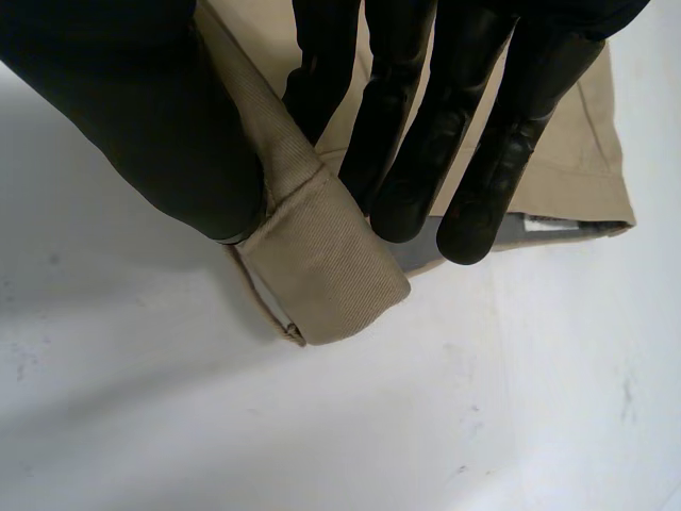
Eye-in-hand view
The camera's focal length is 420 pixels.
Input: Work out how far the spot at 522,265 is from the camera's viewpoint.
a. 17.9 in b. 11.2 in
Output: b
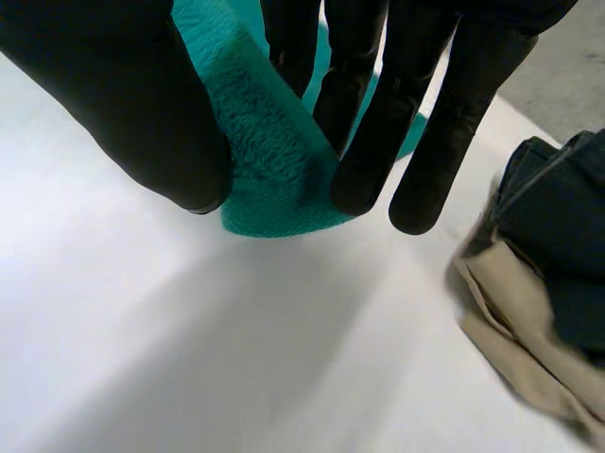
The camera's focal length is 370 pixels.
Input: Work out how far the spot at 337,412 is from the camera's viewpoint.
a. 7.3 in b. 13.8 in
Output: a
